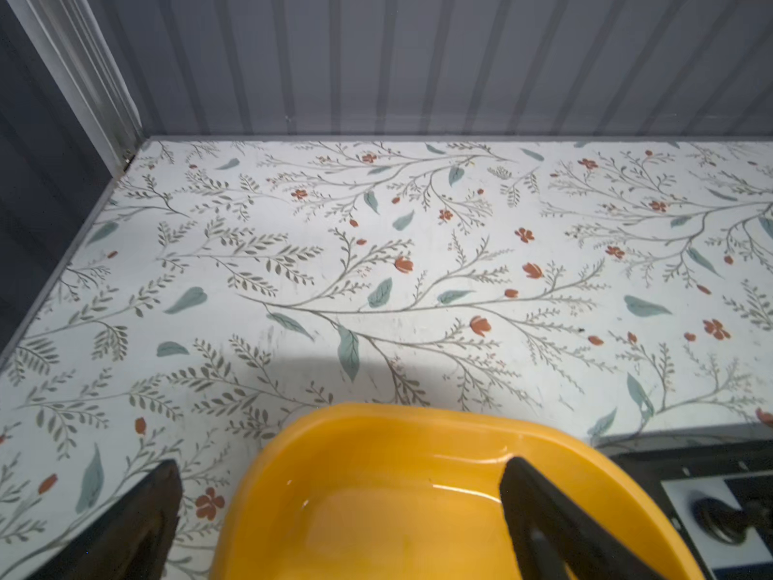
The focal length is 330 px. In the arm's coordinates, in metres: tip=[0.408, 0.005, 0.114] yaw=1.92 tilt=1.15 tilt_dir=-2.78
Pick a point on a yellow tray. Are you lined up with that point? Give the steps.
Yellow tray: pixel (367, 497)
Spot straight below the gripper: (341, 522)
Error right in the picture ≈ 0.014 m
Error up in the picture ≈ 0.010 m
Picture right, in the arm's axes = (cos(yaw), sin(yaw)) = (cos(1.92), sin(1.92)) = (-0.342, 0.940)
Picture up, in the arm's axes = (-sin(yaw), cos(yaw)) = (-0.940, -0.342)
Move = error right × picture right + error up × picture up = 0.014 × (-0.342, 0.940) + 0.010 × (-0.940, -0.342) = (-0.014, 0.010) m
Goal = tip + move = (0.408, 0.005) + (-0.014, 0.010) = (0.394, 0.015) m
Length of the move = √((-0.014)² + 0.010²) = 0.017 m
Lined up (within 0.02 m)? 0.017 < 0.02, so yes
